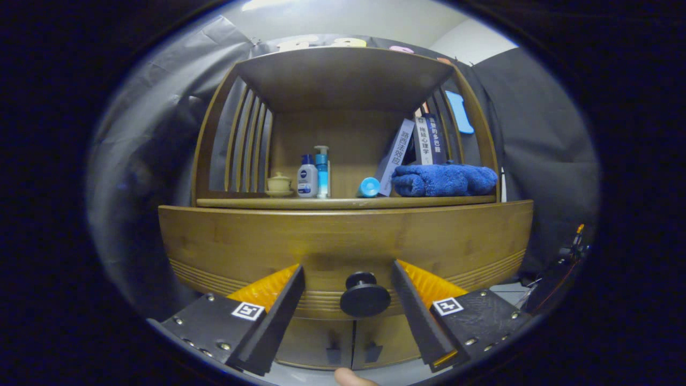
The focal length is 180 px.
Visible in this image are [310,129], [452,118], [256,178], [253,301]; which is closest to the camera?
[253,301]

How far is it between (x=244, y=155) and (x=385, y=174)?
0.377m

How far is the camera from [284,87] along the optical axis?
39.0 cm

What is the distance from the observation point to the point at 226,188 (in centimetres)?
31.5

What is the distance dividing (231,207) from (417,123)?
48.7cm

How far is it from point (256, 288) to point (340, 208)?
0.470 ft

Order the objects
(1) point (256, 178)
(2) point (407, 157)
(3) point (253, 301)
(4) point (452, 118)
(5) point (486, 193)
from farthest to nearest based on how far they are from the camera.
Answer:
(2) point (407, 157), (1) point (256, 178), (4) point (452, 118), (5) point (486, 193), (3) point (253, 301)

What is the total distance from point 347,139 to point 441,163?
32.9 centimetres

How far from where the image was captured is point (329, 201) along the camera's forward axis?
213 mm

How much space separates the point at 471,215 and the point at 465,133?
78.6cm

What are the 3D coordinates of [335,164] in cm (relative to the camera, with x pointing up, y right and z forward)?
(13.8, -4.0, 57.7)

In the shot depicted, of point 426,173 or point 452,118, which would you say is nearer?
point 426,173

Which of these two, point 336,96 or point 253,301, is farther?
point 336,96

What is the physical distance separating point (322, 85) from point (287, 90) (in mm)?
108

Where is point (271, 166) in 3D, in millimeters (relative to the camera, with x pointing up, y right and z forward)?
(134, -260, 557)

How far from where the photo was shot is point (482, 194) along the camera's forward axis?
9.29 inches

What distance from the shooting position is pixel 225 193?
306 mm

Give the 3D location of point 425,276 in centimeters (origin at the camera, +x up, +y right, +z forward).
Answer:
(-6.7, 6.0, 11.2)

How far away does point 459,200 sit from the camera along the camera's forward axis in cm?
23.0

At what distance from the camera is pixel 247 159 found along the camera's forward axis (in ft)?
1.326

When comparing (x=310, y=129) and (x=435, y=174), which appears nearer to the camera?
(x=435, y=174)

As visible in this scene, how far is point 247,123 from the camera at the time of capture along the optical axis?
0.367 metres

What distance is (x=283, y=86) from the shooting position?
0.382 metres
